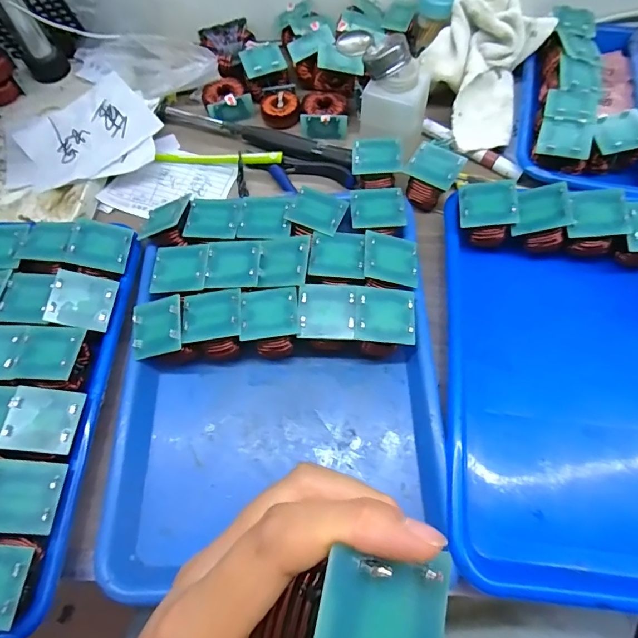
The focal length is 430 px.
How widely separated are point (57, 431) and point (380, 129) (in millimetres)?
385

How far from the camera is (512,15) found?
17.72 inches

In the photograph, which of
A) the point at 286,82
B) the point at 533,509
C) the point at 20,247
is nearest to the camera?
the point at 533,509

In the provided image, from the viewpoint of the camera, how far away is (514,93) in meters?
0.474

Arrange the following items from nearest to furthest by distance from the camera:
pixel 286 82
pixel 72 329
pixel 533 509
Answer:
pixel 533 509, pixel 72 329, pixel 286 82

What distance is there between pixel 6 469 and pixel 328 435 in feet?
0.746

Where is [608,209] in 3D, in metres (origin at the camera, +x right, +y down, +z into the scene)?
(0.245, -0.093, 0.362)

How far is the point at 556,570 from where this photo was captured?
285mm

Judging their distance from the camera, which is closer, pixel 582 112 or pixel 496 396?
pixel 496 396

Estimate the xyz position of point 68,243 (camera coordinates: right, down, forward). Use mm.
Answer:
(-216, -66, 370)

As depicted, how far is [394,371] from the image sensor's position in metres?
0.361

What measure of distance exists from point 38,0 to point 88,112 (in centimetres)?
14.7

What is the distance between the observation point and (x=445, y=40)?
45.3cm

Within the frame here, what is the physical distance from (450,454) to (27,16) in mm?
621

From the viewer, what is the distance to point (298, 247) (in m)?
0.355

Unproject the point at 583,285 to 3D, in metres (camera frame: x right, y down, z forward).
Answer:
(0.241, -0.030, 0.392)

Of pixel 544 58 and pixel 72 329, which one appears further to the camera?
pixel 544 58

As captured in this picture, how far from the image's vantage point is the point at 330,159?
462 millimetres

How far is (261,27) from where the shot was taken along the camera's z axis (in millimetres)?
536

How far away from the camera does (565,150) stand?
1.306 feet

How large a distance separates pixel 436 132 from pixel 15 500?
49.8 centimetres

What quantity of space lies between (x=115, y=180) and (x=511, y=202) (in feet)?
1.324

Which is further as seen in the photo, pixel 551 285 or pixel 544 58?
pixel 544 58
